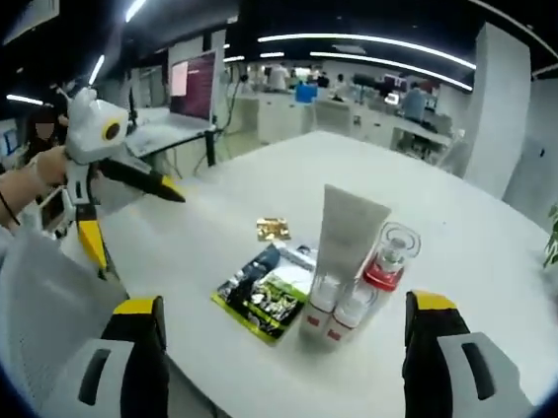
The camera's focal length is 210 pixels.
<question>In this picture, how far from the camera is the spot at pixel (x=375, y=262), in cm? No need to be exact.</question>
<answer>18</answer>
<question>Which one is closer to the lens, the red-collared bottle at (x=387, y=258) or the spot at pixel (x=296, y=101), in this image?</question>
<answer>red-collared bottle at (x=387, y=258)</answer>
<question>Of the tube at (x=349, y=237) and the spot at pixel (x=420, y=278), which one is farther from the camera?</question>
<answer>spot at pixel (x=420, y=278)</answer>
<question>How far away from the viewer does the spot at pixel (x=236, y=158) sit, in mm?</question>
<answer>732</answer>
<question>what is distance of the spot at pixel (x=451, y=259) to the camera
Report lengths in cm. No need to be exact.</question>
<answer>34</answer>
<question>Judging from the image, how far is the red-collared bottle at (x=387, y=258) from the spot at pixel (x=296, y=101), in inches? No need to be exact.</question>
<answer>114</answer>
